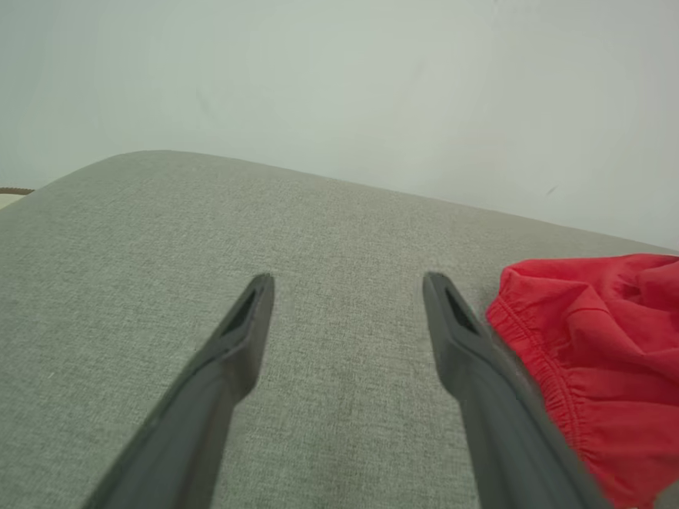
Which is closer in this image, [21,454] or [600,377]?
[21,454]

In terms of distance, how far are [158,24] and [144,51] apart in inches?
1.78

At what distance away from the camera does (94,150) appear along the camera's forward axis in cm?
63.8

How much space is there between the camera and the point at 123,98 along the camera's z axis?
596 millimetres

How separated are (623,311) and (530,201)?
44.3 centimetres

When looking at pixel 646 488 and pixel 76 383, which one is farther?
pixel 76 383

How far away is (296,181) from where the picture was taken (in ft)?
1.369

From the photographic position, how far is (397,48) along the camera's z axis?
20.92 inches

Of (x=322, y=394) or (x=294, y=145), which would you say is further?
(x=294, y=145)

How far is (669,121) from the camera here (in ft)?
1.762

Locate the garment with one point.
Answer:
(644, 350)

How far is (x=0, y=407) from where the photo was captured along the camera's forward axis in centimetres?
16.2

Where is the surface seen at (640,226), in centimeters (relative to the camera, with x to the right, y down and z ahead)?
(51.1, -4.8, 61.2)

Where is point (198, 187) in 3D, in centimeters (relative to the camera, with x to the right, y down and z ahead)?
(-13.5, -6.4, 36.1)

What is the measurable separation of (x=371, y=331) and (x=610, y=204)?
1.916ft

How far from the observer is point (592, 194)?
598 mm

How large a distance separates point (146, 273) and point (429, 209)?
0.929ft

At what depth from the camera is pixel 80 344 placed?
0.192 m
